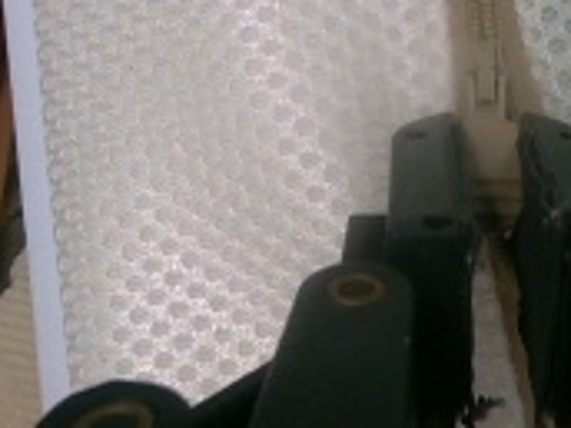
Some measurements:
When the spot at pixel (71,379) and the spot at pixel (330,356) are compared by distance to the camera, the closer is the spot at pixel (330,356).
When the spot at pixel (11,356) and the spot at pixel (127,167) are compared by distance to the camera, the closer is the spot at pixel (127,167).
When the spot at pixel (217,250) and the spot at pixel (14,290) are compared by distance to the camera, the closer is the spot at pixel (217,250).
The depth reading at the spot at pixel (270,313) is 13.3 centimetres.
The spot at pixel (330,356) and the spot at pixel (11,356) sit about 16.8 centimetres from each other.
